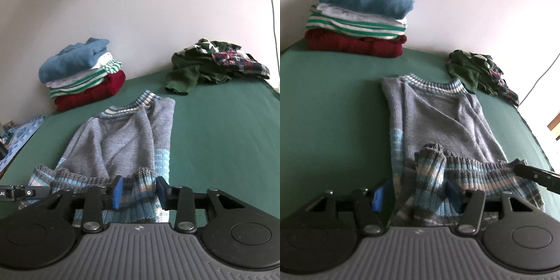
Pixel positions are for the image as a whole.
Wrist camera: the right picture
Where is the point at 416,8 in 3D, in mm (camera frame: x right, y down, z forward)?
(-14, -433, 397)

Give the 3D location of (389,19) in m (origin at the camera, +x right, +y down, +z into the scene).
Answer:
(-0.075, -0.292, 0.302)

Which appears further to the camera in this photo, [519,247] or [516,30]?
[516,30]

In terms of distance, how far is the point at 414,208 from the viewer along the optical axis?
0.12m

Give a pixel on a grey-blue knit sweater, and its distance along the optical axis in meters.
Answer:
[437, 120], 0.248 meters

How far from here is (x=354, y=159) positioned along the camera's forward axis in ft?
0.59

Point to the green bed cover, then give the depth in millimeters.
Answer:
(307, 118), 188 millimeters

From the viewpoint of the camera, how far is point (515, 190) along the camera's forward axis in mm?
167

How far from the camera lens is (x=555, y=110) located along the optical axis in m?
0.96

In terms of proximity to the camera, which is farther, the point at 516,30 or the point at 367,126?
the point at 516,30

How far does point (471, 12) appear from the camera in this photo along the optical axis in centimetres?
41.9

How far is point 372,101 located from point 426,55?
36.9cm

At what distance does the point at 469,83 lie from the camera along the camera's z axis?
1.495 ft

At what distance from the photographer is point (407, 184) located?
0.15m

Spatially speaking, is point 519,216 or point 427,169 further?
point 427,169

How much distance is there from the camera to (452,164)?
173 mm

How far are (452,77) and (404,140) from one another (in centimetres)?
32.8

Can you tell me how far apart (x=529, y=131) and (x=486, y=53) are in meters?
0.37

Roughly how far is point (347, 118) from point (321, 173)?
9.5cm
